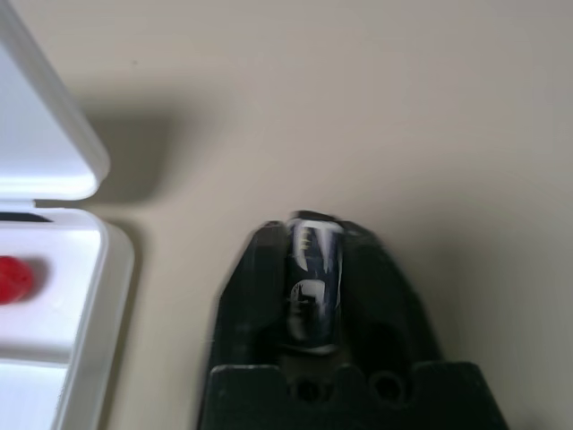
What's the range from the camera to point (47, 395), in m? Approx. 0.10 m
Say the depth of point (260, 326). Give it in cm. Approx. 8 cm
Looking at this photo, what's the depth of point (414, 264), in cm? Approx. 11 cm
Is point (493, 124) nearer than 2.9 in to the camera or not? No
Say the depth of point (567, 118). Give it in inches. Approx. 5 in
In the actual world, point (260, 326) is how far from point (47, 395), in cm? Approx. 8 cm
